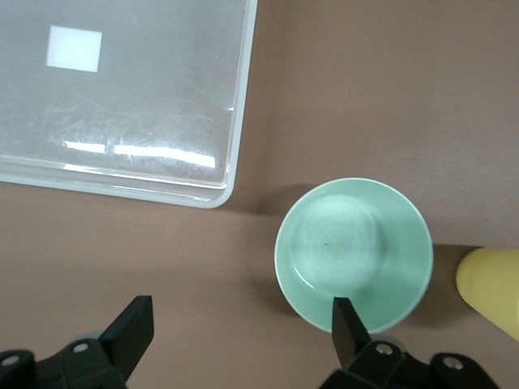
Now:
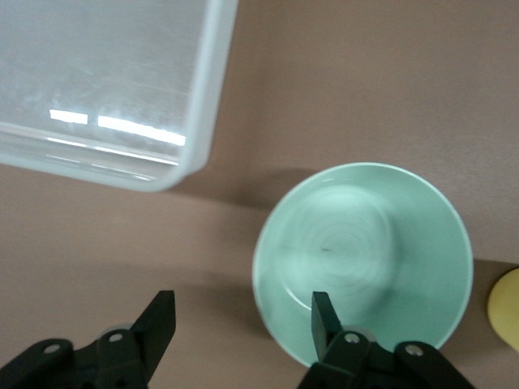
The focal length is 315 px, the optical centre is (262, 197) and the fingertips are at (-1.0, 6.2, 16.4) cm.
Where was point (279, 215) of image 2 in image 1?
[289, 220]
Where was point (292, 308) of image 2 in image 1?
[304, 290]
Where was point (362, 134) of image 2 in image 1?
[348, 155]
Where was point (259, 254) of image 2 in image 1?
[277, 251]
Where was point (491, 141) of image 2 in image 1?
[446, 153]
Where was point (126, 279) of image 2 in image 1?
[177, 278]
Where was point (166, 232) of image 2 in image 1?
[206, 238]
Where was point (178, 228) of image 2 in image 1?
[215, 235]
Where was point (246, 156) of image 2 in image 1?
[261, 177]
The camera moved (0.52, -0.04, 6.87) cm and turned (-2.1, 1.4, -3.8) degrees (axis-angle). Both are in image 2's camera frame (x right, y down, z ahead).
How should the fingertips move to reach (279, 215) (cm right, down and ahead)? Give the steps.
Match in image 1: (289, 220)
Lens distortion: small
With the camera's turn undone = (289, 220) rotated by (2.1, -1.4, 3.8) degrees = (280, 210)
Parallax in y = 210 - 215 = -5 px, too small to triangulate
Estimated depth ≈ 20.0 cm
Right of the camera = (x - centre x) * depth / focal length = (279 - 262) * 20.0 / 315 = 1.1 cm
Down from the camera = (y - centre y) * depth / focal length = (215 - 197) * 20.0 / 315 = 1.1 cm
Offset = (right, down, depth) - fingertips = (1.1, 1.1, 20.0) - (-1.0, 6.2, 16.4) = (2.1, -5.1, 3.6) cm
Between the fingers? no
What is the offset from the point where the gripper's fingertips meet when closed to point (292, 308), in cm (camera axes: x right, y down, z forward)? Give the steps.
Match in image 1: (304, 290)
Lens distortion: small
With the camera's turn undone = (304, 290) rotated by (2.1, -1.4, 3.8) degrees = (290, 280)
Parallax in y = 280 - 308 = -28 px
Pixels from centre = 280 - 197 = 83 px
Depth = (focal length * move down - pixels from centre * move ahead) / parallax = (315 * (-0.04) - 83 * 6.87) / (-28) = (-12.6 - 570.21) / (-28) = -582.81 / (-28) = 20.8 cm
Right of the camera = (x - centre x) * depth / focal length = (292 - 262) * 20.8 / 315 = 2.0 cm
Down from the camera = (y - centre y) * depth / focal length = (308 - 197) * 20.8 / 315 = 7.3 cm
Offset = (right, down, depth) - fingertips = (2.0, 7.3, 20.8) - (-1.0, 6.2, 16.4) = (3.0, 1.1, 4.4) cm
Between the fingers? no
